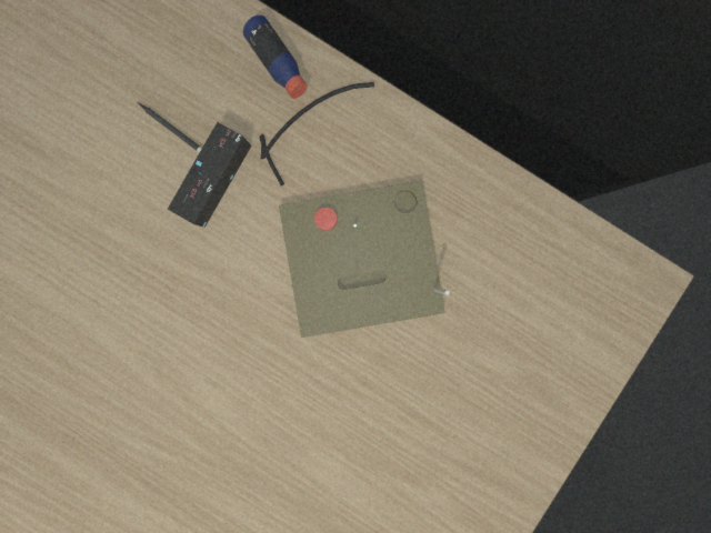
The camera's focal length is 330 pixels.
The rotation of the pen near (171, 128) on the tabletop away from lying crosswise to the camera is 37°.
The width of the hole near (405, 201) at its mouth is 34 millimeters.
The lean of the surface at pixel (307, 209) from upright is 90°.
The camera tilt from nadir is 0°.
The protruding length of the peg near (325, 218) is 10 millimeters.
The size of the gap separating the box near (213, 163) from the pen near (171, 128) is 8 millimeters.
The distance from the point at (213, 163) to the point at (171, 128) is 102 millimeters.
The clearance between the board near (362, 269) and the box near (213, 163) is 85 millimeters.
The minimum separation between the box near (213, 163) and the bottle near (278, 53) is 91 millimeters.
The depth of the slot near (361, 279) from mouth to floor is 9 millimeters.
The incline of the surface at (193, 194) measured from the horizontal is 0°.
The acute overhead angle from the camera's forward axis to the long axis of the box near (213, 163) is 29°.
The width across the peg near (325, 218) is 33 millimeters.
